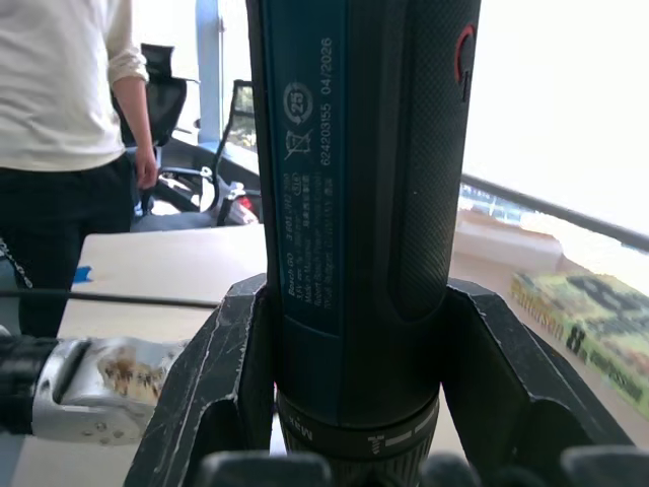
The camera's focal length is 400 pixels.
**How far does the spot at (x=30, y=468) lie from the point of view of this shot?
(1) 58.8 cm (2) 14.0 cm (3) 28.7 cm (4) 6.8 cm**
3

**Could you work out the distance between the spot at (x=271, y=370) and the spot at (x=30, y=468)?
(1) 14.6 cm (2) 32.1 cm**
2

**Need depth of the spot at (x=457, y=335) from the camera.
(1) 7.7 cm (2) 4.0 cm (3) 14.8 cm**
1

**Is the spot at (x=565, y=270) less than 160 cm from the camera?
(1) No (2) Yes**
2

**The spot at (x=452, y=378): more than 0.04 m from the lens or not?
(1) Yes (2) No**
1

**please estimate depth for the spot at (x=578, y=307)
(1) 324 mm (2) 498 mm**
2

